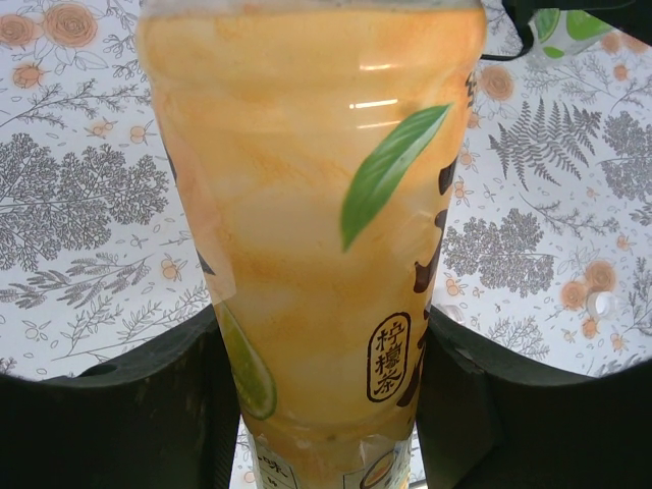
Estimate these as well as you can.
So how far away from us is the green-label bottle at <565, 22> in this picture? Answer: roughly 0.382 m
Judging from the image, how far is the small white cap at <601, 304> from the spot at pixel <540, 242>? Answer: roughly 0.093 m
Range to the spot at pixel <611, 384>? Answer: roughly 0.043 m
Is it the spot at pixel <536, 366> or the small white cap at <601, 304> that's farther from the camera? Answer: the small white cap at <601, 304>
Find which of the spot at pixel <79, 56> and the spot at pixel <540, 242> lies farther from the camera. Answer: the spot at pixel <540, 242>
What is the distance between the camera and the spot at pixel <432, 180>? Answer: roughly 0.071 m
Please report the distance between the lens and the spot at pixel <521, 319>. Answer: roughly 0.397 m
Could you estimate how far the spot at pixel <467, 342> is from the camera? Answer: roughly 0.093 m
